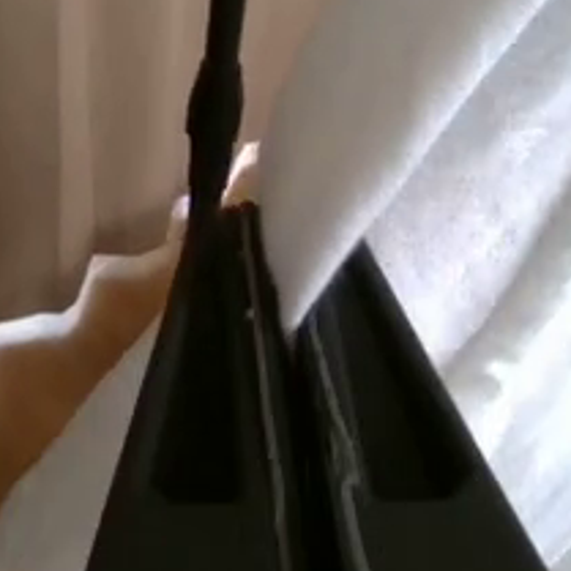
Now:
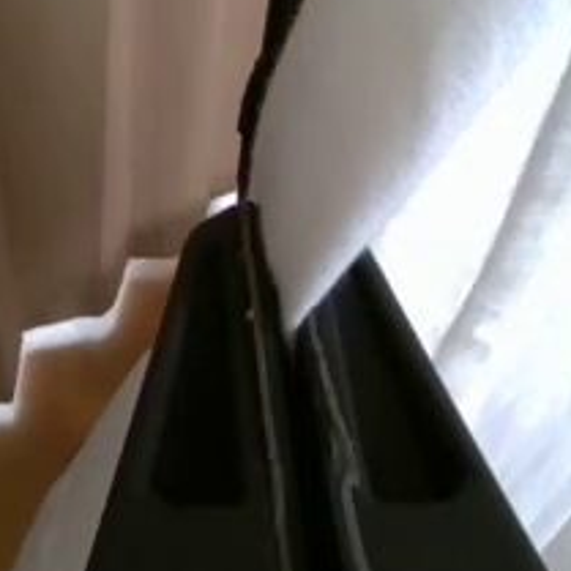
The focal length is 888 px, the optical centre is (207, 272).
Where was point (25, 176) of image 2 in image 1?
out of view
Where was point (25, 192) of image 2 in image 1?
out of view
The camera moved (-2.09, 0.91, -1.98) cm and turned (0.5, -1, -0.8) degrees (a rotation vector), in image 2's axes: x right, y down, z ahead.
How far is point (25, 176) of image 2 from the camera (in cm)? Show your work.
In image 1: out of view, so can't triangulate
Estimated depth ~ 96.9 cm
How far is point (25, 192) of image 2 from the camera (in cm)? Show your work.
In image 1: out of view, so can't triangulate
Estimated depth ~ 98.7 cm
